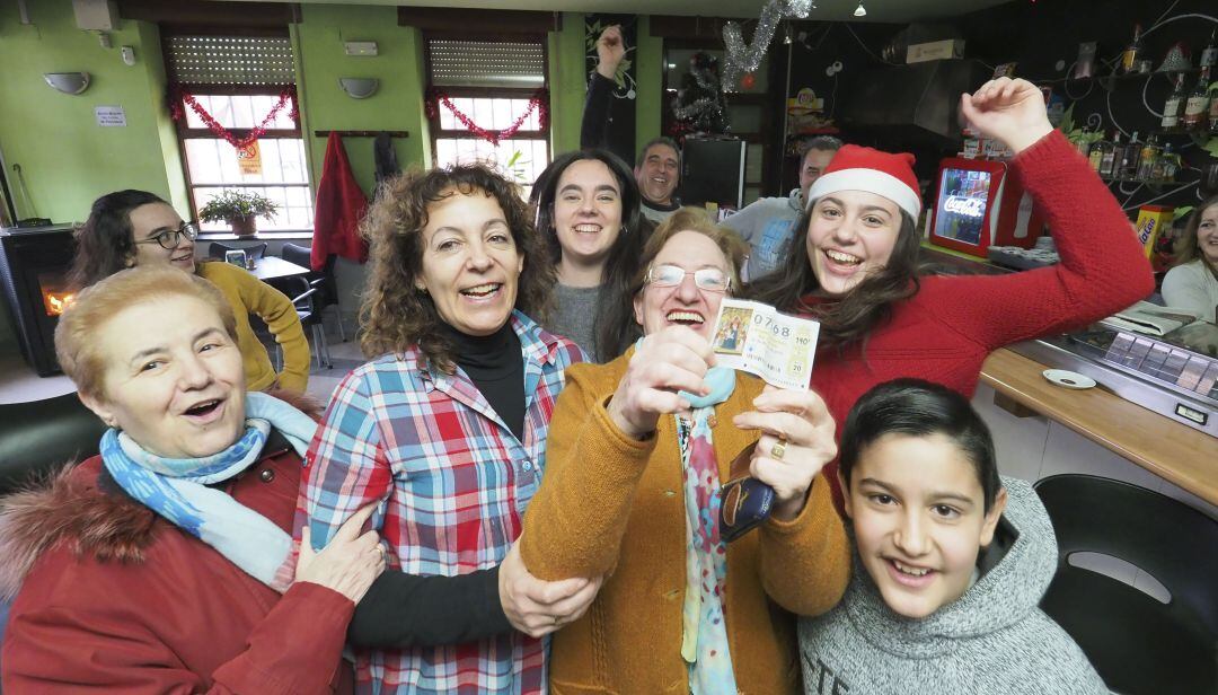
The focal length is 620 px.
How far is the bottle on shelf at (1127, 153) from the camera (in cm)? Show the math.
Edges: (1134, 131), (1124, 180)
Physical size ≈ 37.0 cm
Size in pixels = √((1134 - 1124)² + (180 - 131)²) = 50 px
Depth = focal length × physical size / size in pixels = 620 × 37.0 / 50 = 458.8 cm
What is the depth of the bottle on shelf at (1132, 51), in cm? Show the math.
Edges: (1138, 24), (1127, 73)
Physical size ≈ 37.4 cm
Size in pixels = √((1138 - 1127)² + (73 - 24)²) = 50 px
Depth = focal length × physical size / size in pixels = 620 × 37.4 / 50 = 463.8 cm
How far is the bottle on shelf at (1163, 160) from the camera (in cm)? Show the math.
Edges: (1167, 143), (1167, 181)
Physical size ≈ 27.3 cm
Size in pixels = 181 - 143 = 38 px
Depth = focal length × physical size / size in pixels = 620 × 27.3 / 38 = 445.4 cm
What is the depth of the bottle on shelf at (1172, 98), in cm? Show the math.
Edges: (1181, 72), (1168, 130)
Physical size ≈ 40.2 cm
Size in pixels = √((1181 - 1168)² + (130 - 72)²) = 59 px
Depth = focal length × physical size / size in pixels = 620 × 40.2 / 59 = 422.4 cm
